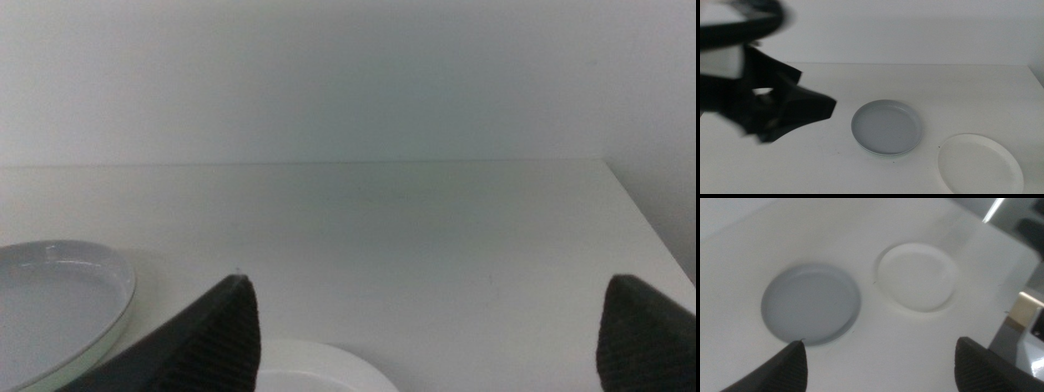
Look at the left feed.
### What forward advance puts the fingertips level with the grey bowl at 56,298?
0.27 m.

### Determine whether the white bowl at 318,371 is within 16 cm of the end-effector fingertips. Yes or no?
No.

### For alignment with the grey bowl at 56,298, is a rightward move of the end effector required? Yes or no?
No.

